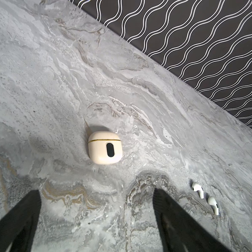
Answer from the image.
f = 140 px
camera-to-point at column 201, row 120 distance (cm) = 46.5
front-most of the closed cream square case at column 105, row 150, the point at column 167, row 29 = closed cream square case at column 105, row 150
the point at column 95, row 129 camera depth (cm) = 22.8
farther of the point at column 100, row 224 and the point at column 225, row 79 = point at column 225, row 79
